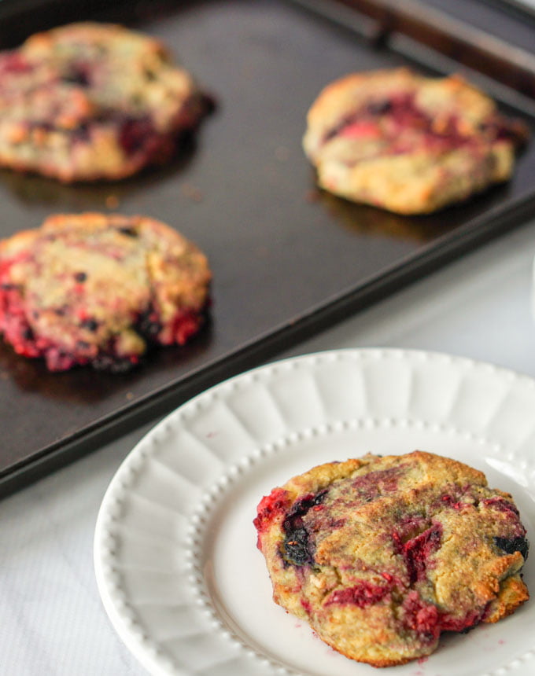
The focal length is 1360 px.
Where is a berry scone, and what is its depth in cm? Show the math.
Position in the image: (393, 552)
Opposite edges: (259, 548), (525, 557)
Apparent size = √((525 - 259)² + (557 - 548)²) = 266 px
Actual size ≈ 8.0 cm
Distance from the camera = focal length · actual size / apparent size = 1360 · 8.0 / 266 = 40.9 cm
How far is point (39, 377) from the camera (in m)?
0.525
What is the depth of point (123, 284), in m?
0.537
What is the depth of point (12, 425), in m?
0.502
